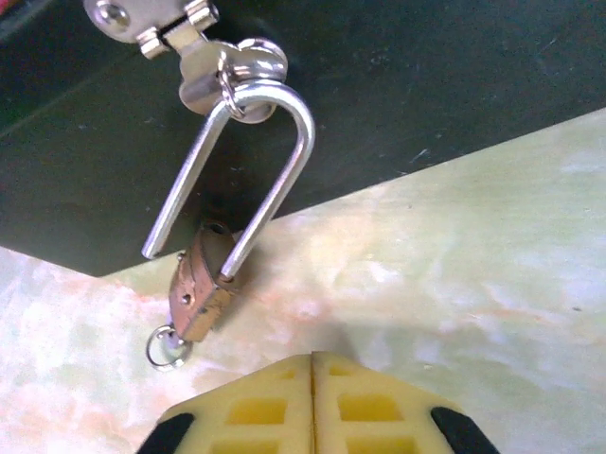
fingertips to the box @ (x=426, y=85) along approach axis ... 0.8 inches
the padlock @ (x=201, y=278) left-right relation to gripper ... left
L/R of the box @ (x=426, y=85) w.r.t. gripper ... right
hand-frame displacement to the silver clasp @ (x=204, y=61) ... left 0.8 inches / up 2.8 inches / forward 0.2 inches
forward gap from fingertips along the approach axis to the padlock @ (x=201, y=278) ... 0.8 inches
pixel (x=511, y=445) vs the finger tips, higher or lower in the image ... lower
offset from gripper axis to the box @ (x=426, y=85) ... right 1.0 inches / up 2.6 inches
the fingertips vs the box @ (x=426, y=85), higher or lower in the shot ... lower
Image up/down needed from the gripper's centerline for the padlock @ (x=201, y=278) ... up
